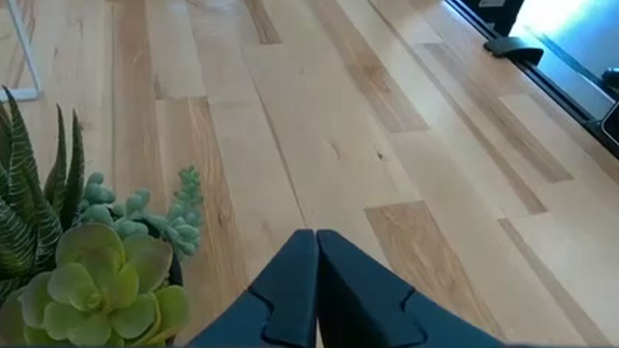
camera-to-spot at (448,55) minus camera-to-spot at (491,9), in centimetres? -28.5
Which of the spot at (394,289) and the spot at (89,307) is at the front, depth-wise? spot at (394,289)
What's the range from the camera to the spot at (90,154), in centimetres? 36.5
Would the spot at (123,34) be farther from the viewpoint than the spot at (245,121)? yes
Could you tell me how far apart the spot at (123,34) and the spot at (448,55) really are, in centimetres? 35.7
